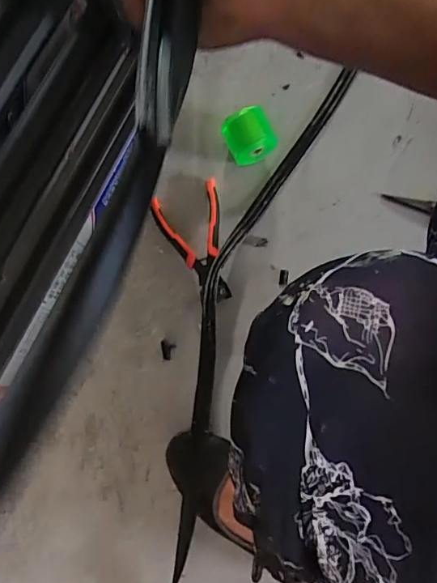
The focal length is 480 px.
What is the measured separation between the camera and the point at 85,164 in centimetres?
65.2

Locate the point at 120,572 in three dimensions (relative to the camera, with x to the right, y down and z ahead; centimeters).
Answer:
(-12.2, 34.7, 59.7)

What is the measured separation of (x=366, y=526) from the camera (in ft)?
0.701

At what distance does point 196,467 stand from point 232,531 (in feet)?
0.269

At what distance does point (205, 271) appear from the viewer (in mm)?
632

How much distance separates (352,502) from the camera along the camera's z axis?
213 mm

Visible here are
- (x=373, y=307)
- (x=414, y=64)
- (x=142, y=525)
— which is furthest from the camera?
(x=142, y=525)

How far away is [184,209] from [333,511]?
0.493m

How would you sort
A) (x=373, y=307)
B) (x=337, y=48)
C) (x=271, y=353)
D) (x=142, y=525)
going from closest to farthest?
(x=373, y=307)
(x=271, y=353)
(x=337, y=48)
(x=142, y=525)

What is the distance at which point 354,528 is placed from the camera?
219mm

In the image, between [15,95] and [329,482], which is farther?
[15,95]

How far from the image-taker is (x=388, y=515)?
20.6cm

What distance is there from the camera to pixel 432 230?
0.322 metres

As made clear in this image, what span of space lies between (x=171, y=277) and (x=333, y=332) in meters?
0.471

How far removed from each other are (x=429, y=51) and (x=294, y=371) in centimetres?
27.3

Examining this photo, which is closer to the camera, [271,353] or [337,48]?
[271,353]

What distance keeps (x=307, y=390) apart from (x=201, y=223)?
475mm

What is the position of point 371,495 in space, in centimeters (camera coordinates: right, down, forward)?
(6.5, 8.7, 20.5)

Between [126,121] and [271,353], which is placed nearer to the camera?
[271,353]

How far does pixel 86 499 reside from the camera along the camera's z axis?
61.1cm

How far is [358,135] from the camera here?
67.2 cm

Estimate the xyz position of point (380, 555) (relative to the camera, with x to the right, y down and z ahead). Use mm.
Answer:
(73, 119, 218)

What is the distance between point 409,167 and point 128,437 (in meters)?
0.525
